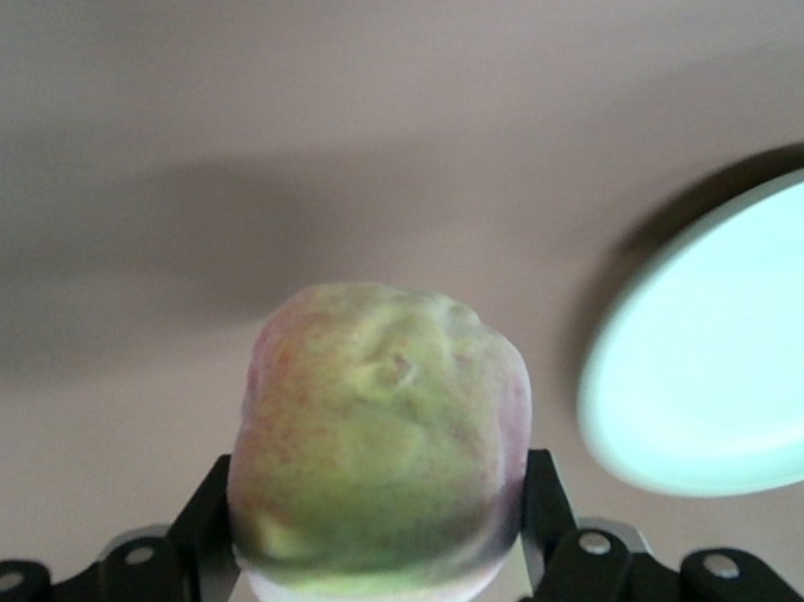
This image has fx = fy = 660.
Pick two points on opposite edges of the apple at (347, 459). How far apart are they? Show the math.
True span: about 6.1 cm
Edges: (234, 446), (522, 480)
Span in the image = sqrt((522 - 234)^2 + (480 - 446)^2) = 290 px
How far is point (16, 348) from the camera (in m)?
0.283
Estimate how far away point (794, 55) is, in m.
0.247
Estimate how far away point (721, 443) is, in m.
0.372
